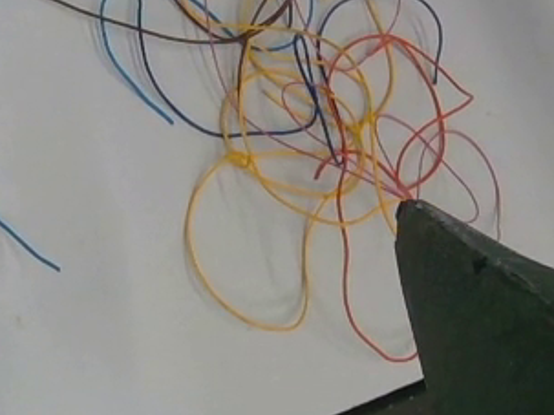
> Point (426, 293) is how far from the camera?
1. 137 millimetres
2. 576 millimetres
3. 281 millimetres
1
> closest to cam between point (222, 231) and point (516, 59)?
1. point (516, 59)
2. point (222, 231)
2
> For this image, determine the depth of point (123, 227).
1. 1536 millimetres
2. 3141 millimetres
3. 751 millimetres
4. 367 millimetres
4
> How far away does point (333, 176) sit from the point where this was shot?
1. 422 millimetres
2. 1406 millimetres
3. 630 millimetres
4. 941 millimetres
1
